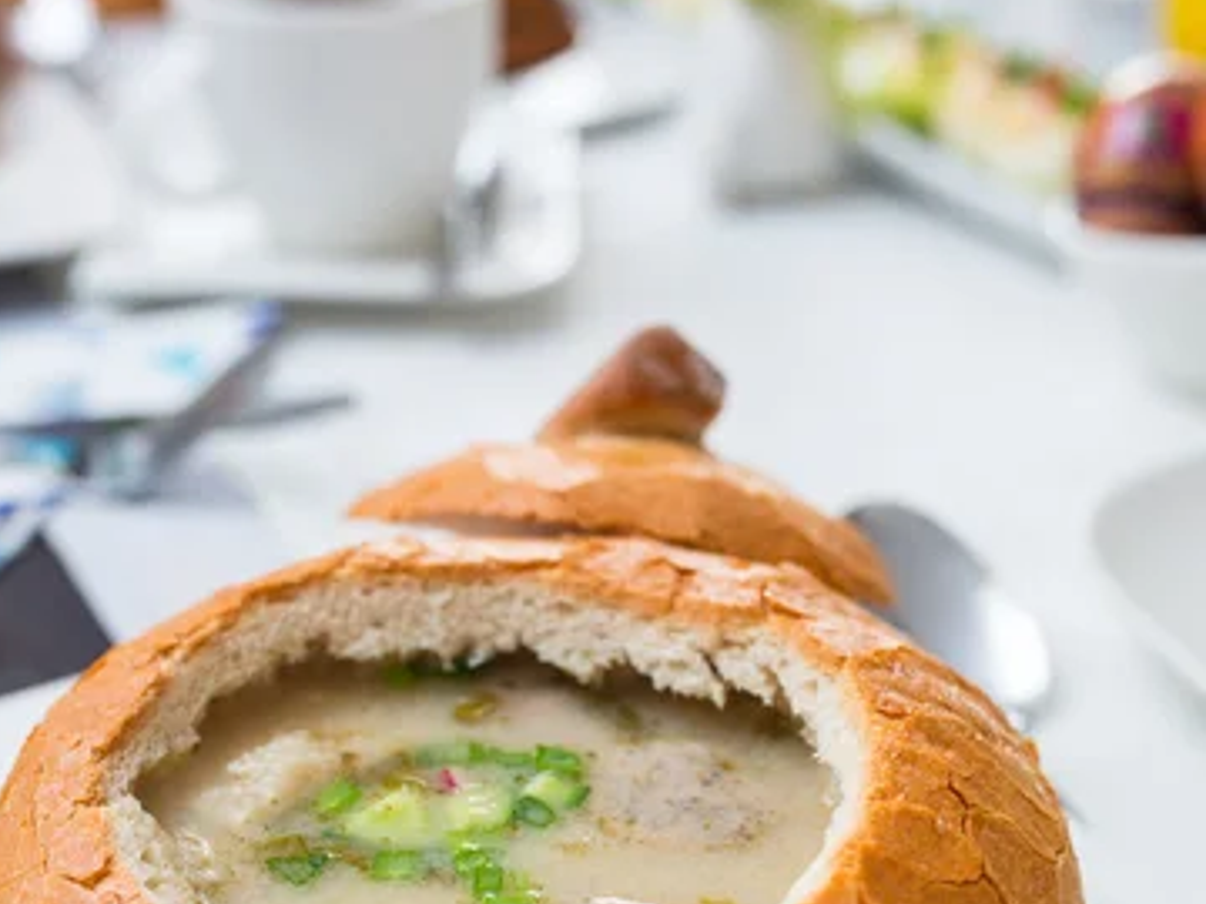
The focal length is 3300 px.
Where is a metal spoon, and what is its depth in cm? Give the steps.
Location: (959, 611)
Edges: (869, 503), (1043, 708)
Span in the image = sqrt((1043 - 869)^2 + (708 - 503)^2) = 269 px
True span ≈ 5.3 cm
Depth = focal length * true span / span in the image = 3300 * 5.3 / 269 = 65.0 cm
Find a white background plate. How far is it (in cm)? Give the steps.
Location: (350, 282)
Edges: (75, 276), (577, 222)
Span in the image = sqrt((577 - 75)^2 + (276 - 222)^2) = 505 px
True span ≈ 13.4 cm
Depth = focal length * true span / span in the image = 3300 * 13.4 / 505 = 87.6 cm
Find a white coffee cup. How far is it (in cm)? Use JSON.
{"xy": [343, 68], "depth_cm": 83.0}
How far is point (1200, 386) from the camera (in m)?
0.799
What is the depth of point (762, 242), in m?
0.919
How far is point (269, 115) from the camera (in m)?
0.843
